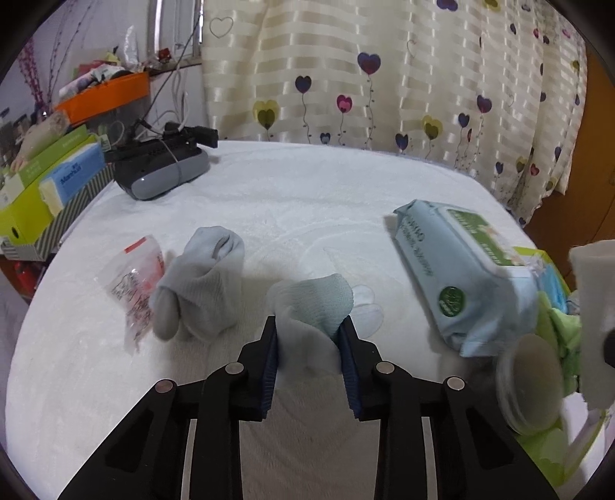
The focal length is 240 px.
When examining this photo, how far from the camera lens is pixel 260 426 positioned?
0.114 m

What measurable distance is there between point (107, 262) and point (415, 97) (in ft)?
2.331

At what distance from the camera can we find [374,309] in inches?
5.33

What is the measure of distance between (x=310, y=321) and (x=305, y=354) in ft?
0.062

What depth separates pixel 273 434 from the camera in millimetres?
111

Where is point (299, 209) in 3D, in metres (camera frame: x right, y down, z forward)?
(-0.008, -0.057, 0.260)

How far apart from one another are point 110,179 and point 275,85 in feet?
1.312

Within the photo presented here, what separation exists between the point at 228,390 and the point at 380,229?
0.225 meters

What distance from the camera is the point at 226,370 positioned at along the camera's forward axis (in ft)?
0.251

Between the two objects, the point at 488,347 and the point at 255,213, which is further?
the point at 255,213

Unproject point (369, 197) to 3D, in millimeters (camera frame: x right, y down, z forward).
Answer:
(82, -83, 294)

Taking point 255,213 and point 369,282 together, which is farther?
point 255,213

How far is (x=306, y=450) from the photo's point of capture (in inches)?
4.17

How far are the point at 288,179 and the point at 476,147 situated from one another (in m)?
0.738

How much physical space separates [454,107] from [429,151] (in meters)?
0.172

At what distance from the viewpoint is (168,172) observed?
25.5cm

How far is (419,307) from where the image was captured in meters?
0.183

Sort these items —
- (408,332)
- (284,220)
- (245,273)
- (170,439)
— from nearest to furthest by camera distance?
(170,439) < (408,332) < (245,273) < (284,220)

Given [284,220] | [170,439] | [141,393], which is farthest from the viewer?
[284,220]

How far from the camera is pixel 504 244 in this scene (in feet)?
0.490

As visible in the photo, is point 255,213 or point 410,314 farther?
point 255,213

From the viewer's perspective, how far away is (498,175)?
0.614 meters

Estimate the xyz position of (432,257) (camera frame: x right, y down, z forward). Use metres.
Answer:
(0.103, -0.003, 0.175)
